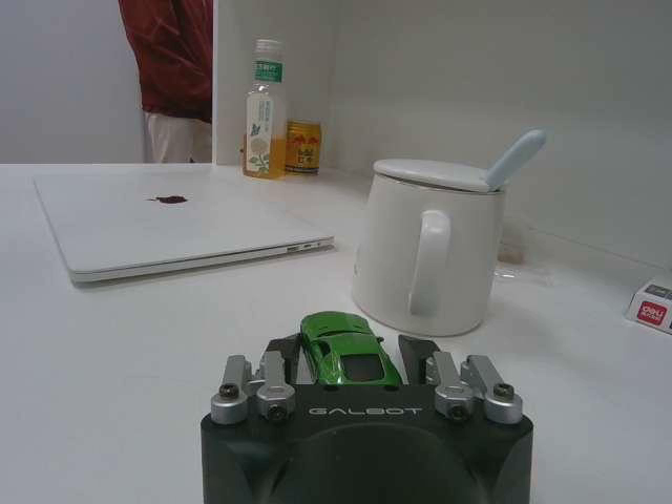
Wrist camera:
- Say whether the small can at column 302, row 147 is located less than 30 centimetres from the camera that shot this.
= no
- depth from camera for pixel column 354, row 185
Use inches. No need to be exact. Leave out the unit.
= 27
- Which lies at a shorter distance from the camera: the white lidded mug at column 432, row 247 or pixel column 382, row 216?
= white lidded mug at column 432, row 247
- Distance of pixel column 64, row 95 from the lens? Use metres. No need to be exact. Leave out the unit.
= 1.71
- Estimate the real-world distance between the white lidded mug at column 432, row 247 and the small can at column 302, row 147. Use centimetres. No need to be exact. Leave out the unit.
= 53
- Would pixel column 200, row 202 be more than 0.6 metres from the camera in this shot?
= no
